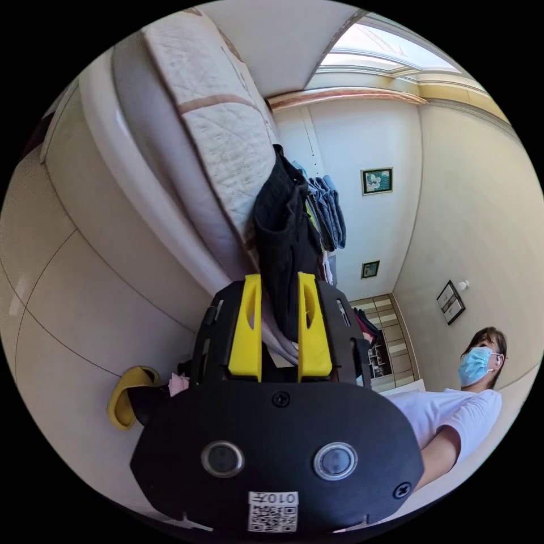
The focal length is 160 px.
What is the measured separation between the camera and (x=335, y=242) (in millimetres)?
923

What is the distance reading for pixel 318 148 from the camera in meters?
1.965

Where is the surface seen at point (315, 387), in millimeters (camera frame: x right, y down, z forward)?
(16, 40, 49)

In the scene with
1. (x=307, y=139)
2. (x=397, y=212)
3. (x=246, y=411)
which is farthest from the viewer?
(x=397, y=212)

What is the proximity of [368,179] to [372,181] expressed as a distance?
9.9 centimetres

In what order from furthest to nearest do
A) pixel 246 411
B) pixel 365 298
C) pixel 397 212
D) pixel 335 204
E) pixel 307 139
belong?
1. pixel 365 298
2. pixel 397 212
3. pixel 307 139
4. pixel 335 204
5. pixel 246 411

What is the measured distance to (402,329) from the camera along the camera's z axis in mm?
3954

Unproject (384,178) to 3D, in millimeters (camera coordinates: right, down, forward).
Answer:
(2100, -1874, 2208)

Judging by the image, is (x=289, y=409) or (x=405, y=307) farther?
(x=405, y=307)

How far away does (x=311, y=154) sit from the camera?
2.035 m

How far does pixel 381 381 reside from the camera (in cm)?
339.5

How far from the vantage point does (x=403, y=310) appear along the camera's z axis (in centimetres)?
399.3

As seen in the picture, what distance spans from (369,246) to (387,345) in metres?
3.170

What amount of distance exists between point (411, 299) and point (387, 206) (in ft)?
9.061

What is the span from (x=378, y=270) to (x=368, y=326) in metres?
3.557

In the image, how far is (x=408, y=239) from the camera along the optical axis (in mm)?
3105

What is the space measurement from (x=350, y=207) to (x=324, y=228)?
2.529 m

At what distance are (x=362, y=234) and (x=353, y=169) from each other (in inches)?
58.32

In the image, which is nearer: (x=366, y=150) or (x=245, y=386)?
(x=245, y=386)

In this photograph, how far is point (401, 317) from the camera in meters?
4.131

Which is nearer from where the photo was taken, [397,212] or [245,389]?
[245,389]

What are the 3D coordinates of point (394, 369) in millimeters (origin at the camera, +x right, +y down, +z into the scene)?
(3608, 2737, 3442)

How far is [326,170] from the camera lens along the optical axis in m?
2.276
